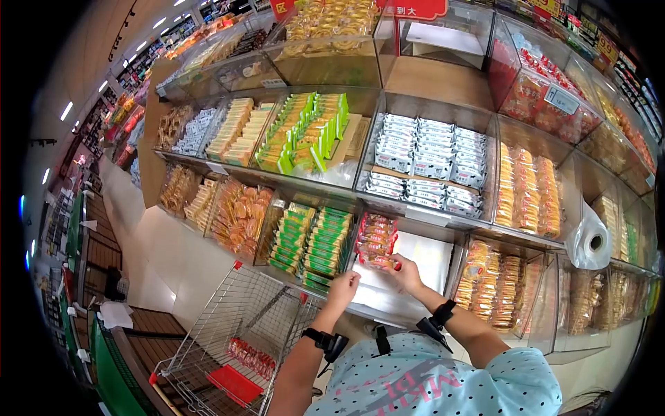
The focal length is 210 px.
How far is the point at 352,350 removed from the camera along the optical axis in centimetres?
40.0

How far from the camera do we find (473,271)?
1.699ft

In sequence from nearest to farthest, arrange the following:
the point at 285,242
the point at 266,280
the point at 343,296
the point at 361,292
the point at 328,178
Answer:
the point at 343,296 → the point at 328,178 → the point at 361,292 → the point at 285,242 → the point at 266,280

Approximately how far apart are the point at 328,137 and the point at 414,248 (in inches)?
15.94

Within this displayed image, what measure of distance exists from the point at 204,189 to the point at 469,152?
112.0cm

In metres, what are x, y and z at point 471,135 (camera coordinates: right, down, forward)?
(0.334, -0.179, 0.482)

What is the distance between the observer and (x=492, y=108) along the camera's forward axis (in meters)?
0.436

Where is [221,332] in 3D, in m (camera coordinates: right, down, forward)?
(-0.590, 0.610, 0.734)

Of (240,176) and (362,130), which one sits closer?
(362,130)

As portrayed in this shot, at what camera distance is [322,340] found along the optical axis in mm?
347

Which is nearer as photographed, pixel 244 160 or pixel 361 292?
pixel 244 160

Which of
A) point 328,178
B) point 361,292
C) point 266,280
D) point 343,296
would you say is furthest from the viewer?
point 266,280

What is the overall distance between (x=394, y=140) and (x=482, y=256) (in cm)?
40.9

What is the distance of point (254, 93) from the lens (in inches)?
26.38

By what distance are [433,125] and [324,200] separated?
414 mm

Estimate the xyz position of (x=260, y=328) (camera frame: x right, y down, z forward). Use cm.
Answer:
(-43.0, 62.9, 86.1)

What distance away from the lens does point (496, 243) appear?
22.93 inches

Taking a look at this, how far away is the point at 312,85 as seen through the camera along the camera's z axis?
584mm

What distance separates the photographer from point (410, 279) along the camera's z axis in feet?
1.490

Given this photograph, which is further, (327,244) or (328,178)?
(327,244)

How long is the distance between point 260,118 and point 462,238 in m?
0.720

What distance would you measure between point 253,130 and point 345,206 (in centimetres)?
39.0

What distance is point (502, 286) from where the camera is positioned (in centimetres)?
50.7
